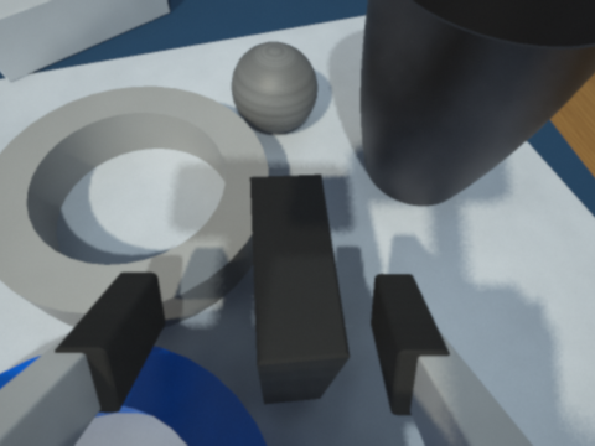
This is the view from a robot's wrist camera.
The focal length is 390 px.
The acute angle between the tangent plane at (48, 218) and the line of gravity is 0 deg.
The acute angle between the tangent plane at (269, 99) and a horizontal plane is 64 deg.
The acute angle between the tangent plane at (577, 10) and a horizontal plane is 86 deg.
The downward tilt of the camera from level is 59 deg.
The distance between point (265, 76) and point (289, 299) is 4.7 inches.
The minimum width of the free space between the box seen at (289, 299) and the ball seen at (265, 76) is 2.7 inches.
